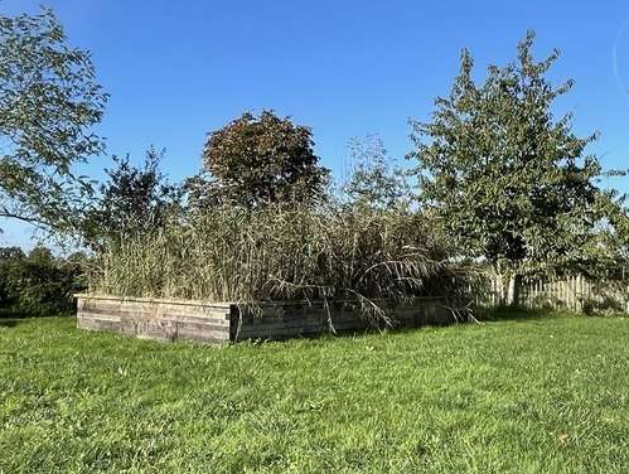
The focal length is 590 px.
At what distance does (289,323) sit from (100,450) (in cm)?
447

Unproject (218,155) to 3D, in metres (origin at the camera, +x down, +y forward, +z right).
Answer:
(-2.33, 16.83, -2.76)

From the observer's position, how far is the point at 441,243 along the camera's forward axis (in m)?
9.72

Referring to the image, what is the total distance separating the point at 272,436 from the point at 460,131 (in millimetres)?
12276

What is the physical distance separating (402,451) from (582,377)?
2.53 m

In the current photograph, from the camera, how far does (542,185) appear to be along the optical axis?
1333 cm

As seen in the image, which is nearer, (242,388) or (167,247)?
(242,388)

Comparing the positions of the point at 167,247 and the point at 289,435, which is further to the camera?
the point at 167,247

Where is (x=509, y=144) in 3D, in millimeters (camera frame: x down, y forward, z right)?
(-2116, 13735, 4447)

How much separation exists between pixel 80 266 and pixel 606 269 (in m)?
10.8

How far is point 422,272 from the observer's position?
8.79m

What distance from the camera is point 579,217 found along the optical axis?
13.2 meters

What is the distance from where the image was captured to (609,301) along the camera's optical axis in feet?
43.4

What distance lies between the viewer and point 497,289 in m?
13.8

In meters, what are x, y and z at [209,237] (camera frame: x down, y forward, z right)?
(0.01, 7.35, -1.32)

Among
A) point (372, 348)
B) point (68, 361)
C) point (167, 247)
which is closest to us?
point (68, 361)

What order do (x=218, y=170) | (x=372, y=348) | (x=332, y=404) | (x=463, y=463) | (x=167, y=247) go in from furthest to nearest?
(x=218, y=170)
(x=167, y=247)
(x=372, y=348)
(x=332, y=404)
(x=463, y=463)

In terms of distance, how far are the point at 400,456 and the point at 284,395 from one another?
1.37 metres

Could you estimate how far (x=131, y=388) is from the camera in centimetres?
406

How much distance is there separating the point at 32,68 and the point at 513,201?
33.5ft

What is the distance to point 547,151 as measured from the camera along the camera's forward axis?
43.7ft

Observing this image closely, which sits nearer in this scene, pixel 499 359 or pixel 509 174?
pixel 499 359

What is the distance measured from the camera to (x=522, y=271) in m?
13.7
